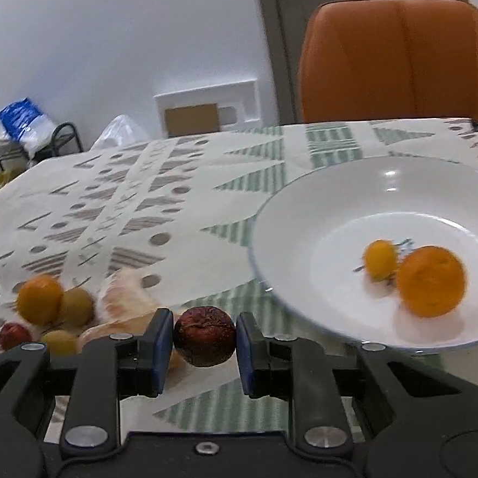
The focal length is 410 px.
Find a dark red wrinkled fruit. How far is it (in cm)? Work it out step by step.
Location: (205, 336)
Edges: (204, 306), (204, 367)
Apparent span = 367 − 306 = 61 px
Physical span ≈ 1.9 cm
Distance from the camera = focal length × physical span / apparent span = 410 × 1.9 / 61 = 12.8 cm
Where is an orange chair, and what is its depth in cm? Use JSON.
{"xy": [414, 63], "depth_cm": 67.7}
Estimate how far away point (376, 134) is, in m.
0.457
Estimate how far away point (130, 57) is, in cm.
171.5
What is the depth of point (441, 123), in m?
0.451
